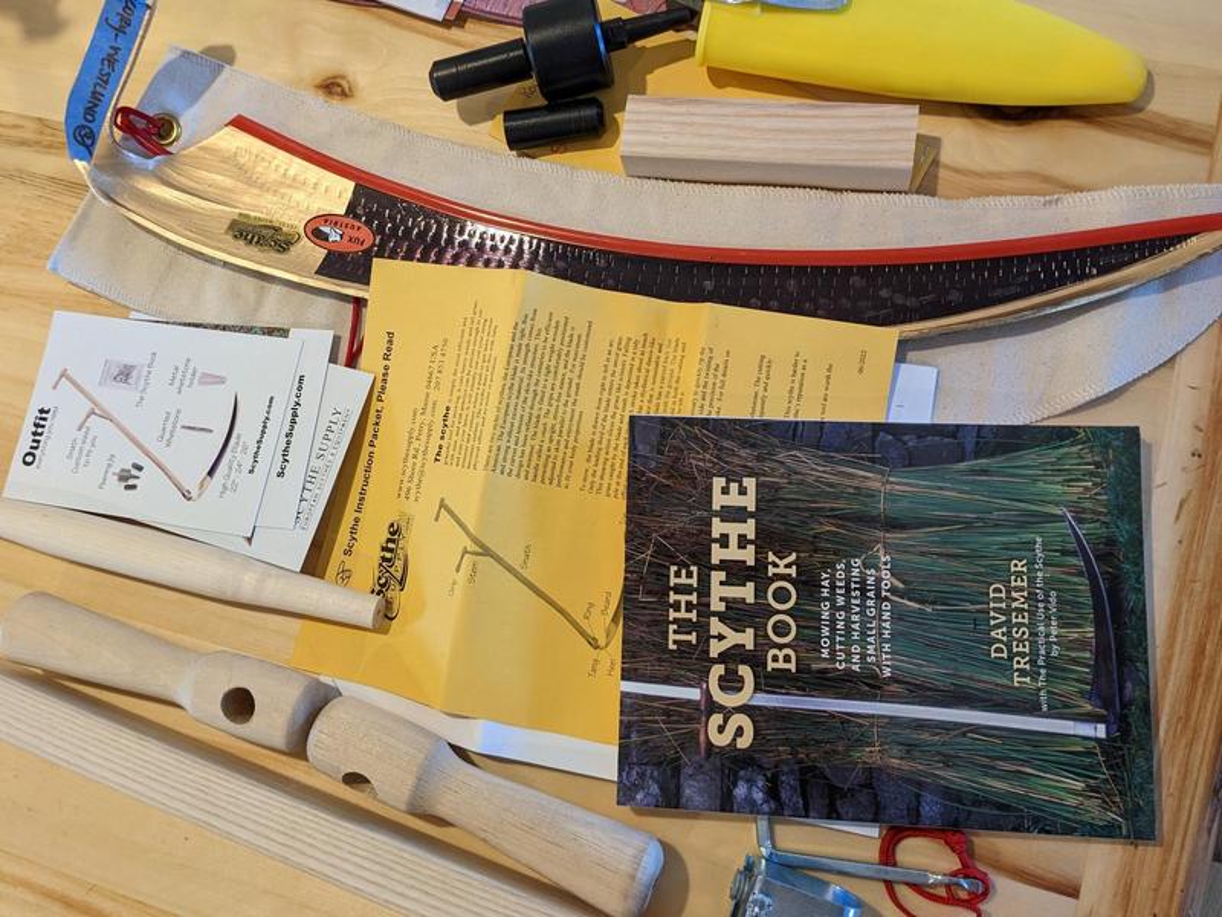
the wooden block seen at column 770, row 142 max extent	6.0 in.
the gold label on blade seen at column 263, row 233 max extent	1.6 in.
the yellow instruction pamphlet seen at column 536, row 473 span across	8.9 in.
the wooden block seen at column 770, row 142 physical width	1.6 in.
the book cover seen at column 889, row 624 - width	7.6 in.
